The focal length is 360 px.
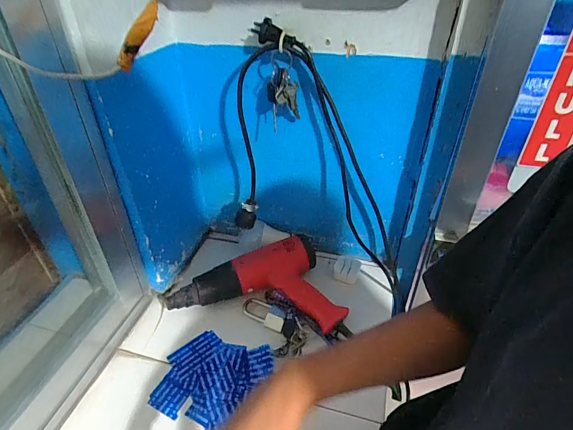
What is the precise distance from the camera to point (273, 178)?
0.675m

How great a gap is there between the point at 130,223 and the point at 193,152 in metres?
0.185

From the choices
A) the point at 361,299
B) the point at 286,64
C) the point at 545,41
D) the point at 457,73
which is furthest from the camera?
the point at 361,299

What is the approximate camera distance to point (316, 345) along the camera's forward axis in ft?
1.867

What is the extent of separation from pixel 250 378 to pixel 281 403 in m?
0.238

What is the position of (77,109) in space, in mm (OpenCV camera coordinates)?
(-253, -128, 437)

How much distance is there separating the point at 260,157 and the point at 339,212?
183mm

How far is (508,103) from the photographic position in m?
0.475

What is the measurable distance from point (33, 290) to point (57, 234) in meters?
0.160

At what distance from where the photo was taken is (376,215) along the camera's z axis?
65.3cm

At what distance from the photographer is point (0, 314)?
66.2 centimetres

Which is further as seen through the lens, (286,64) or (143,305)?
(143,305)

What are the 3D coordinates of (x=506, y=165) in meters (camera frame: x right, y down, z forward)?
(0.310, -0.069, 0.507)

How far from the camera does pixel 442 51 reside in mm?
480

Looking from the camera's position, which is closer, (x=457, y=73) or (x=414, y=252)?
(x=457, y=73)

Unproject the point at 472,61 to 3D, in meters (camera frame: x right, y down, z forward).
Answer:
(0.233, -0.192, 0.452)

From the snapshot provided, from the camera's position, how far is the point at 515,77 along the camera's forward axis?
0.447 m

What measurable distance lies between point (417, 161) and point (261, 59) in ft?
0.951

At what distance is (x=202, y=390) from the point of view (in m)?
0.523

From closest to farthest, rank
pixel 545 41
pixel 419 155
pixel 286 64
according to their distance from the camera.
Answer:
pixel 545 41, pixel 286 64, pixel 419 155

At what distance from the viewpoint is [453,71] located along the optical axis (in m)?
0.460

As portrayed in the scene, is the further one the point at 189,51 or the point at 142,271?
the point at 142,271

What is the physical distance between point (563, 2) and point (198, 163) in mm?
574
